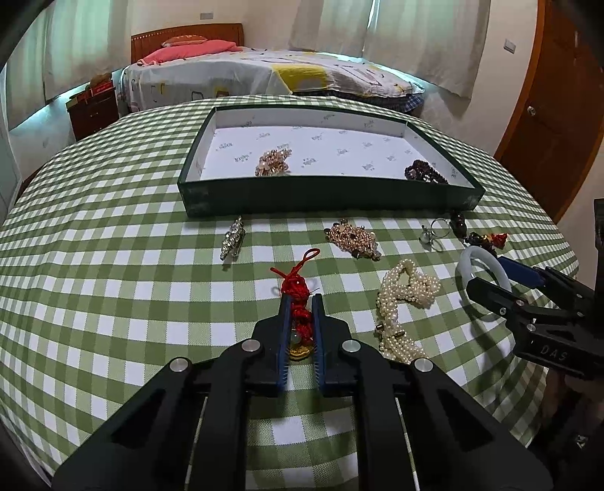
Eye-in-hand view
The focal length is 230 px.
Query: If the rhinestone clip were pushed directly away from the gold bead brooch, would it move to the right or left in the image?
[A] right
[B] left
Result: B
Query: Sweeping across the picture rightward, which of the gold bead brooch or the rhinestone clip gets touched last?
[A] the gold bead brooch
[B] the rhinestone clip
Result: A
